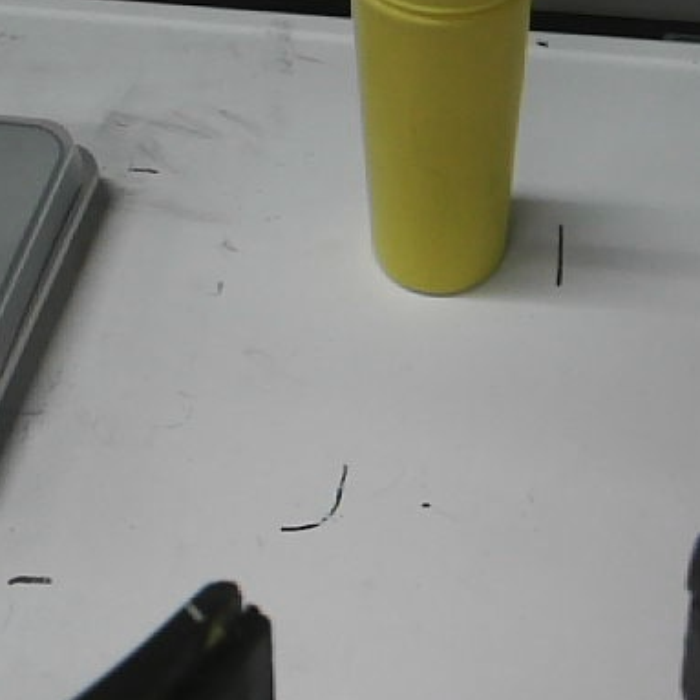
gripper-frame up/down to the bottle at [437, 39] = up: 0.075 metres
fingertip approach offset of the bottle = 0.210 metres
lateral correction for the bottle = left
